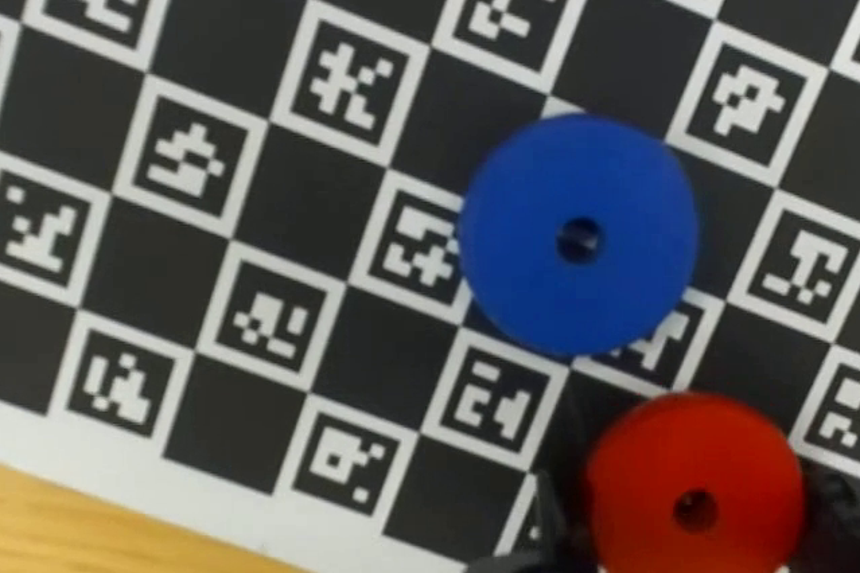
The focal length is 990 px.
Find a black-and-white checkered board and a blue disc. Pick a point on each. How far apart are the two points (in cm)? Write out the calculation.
Black-and-white checkered board: at (53, 226), depth ~ 16.2 cm
Blue disc: at (579, 268), depth ~ 15.4 cm
Gap in the image plane ~ 8.6 cm
Depth gap = 16.2 - 15.4 = 0.8 cm
Straight-line distance = sqrt(gap in the image plane**2 + depth gap**2) = sqrt(8.6**2 + 0.8**2) = 8.6 cm
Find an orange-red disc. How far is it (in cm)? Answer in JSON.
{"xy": [696, 502], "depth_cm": 16.9}
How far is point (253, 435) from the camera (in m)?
0.17
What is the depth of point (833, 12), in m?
0.15
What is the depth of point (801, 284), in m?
0.17
